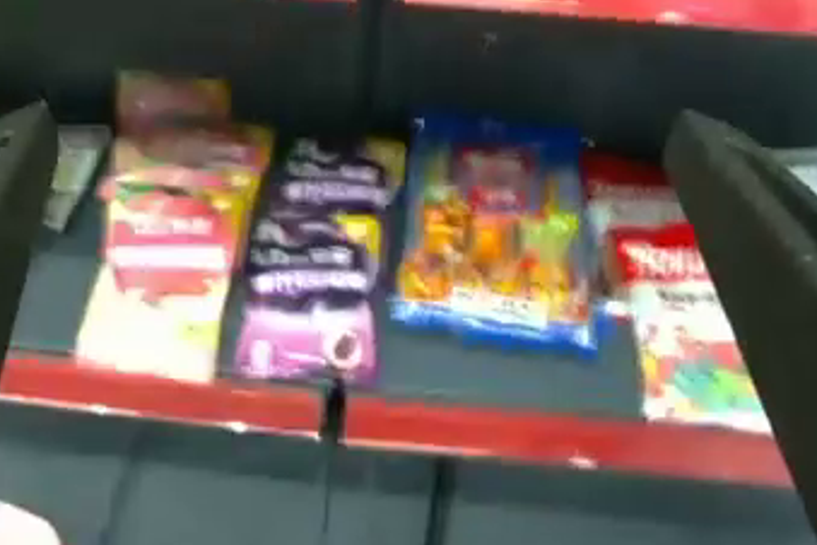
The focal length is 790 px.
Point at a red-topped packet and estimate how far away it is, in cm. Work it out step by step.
Position in the image: (697, 384)
Opposite edges: (664, 228), (707, 424)
Apparent size = sqrt((707 - 664)^2 + (424 - 228)^2) = 201 px
Actual size ≈ 15.7 cm
Depth = focal length * actual size / apparent size = 790 * 15.7 / 201 = 61.7 cm
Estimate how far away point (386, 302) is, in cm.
63.5
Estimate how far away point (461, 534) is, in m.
0.907
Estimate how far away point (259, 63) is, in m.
0.744
